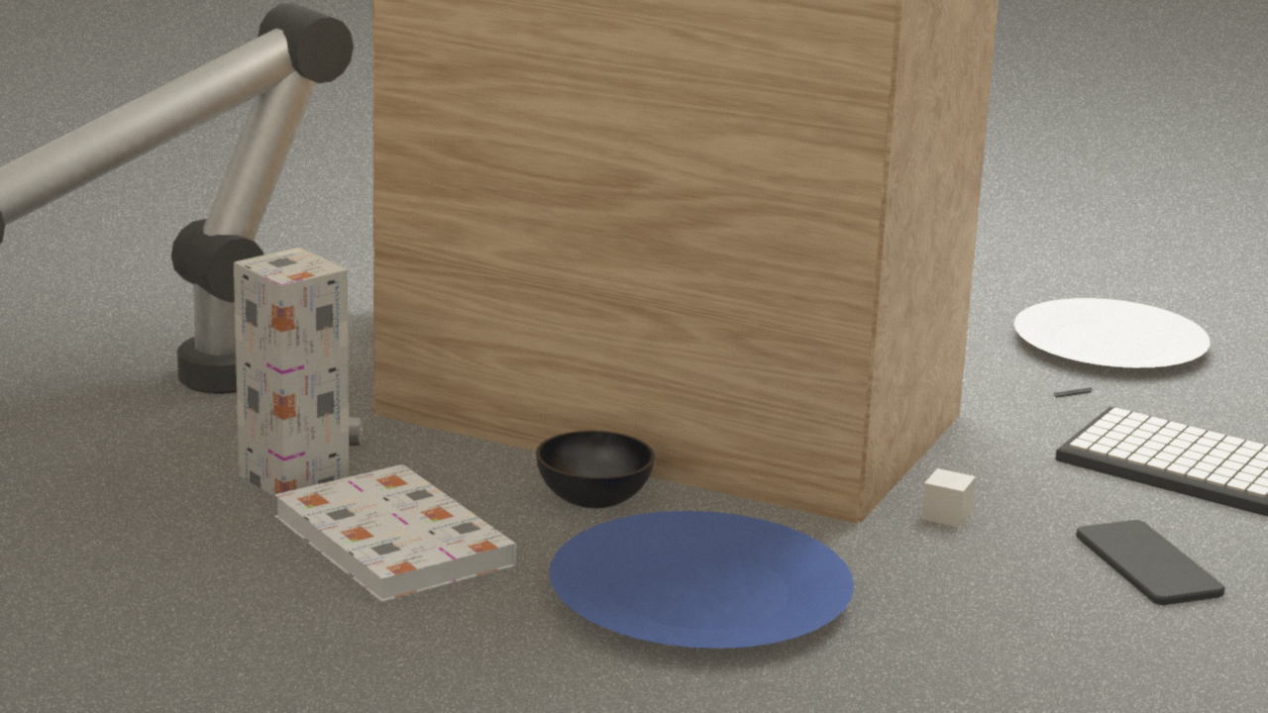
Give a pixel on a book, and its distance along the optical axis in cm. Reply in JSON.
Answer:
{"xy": [394, 532], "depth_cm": 201.5}

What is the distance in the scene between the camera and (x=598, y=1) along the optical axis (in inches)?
81.08

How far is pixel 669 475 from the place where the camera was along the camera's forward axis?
7.156 ft

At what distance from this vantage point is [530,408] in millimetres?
2222

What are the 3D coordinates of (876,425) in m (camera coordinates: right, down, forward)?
(0.211, 0.060, 2.102)

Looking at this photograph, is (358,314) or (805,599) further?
(358,314)

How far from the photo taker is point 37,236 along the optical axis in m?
2.751

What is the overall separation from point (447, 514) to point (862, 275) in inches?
15.98

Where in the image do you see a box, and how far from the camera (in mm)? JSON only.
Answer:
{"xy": [291, 370], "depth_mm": 2071}

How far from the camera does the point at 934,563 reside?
2.045 meters

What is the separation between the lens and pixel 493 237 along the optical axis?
2.180 m

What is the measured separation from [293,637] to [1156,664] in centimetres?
67.5

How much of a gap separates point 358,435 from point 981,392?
0.632 m

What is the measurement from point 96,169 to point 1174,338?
1128 millimetres

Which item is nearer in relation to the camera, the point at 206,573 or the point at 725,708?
the point at 725,708

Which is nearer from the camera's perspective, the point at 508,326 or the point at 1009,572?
the point at 1009,572

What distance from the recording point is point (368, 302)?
8.492 feet

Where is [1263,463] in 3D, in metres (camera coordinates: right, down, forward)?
(0.581, 0.099, 2.227)

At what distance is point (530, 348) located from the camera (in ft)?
7.222
